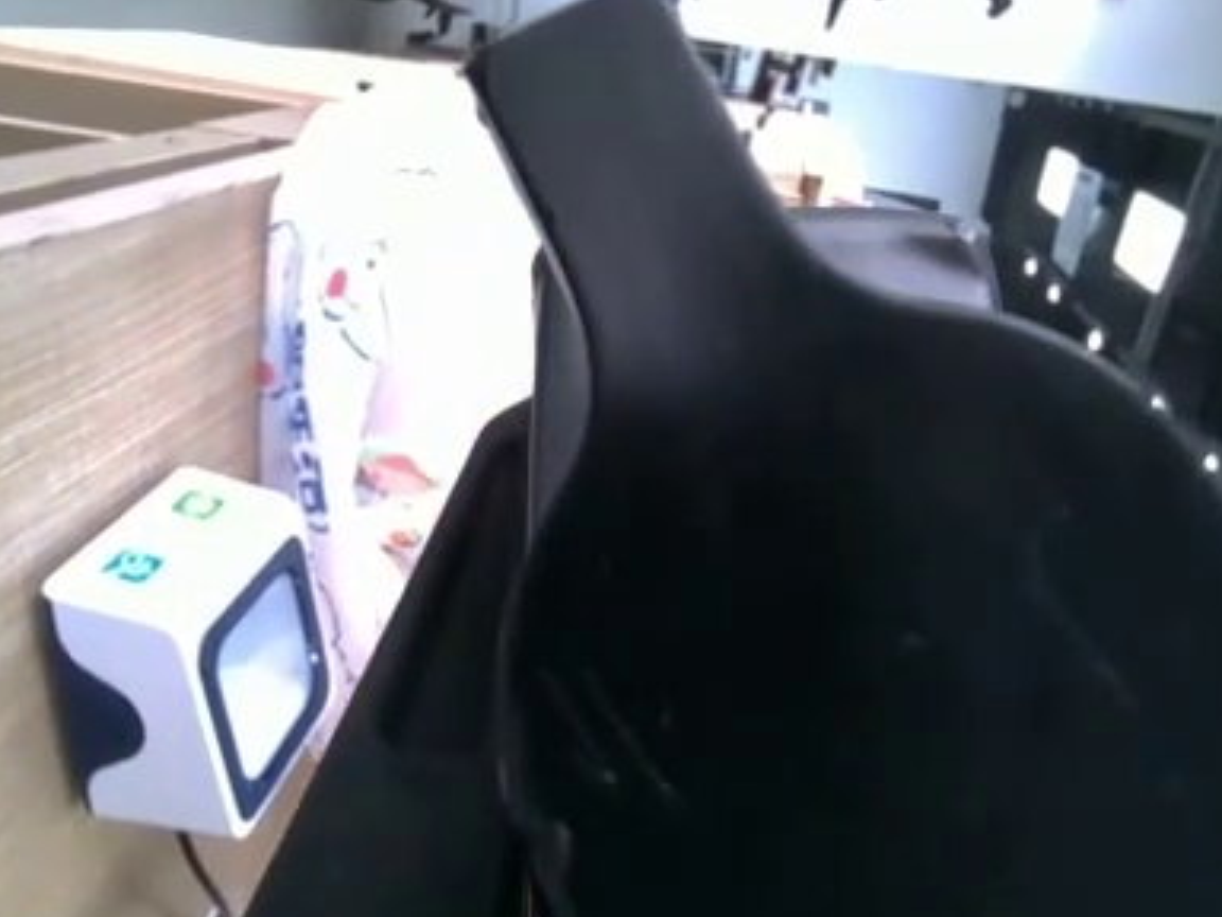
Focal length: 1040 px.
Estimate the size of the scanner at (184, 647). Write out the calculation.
Physical size ~ 13.5 cm
Opposite edges: (158, 486), (216, 834)
Size in the image = sqrt((216 - 158)**2 + (834 - 486)**2) = 353 px
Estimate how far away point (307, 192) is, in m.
0.471
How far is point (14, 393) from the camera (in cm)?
32.2
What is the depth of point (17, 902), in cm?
37.6
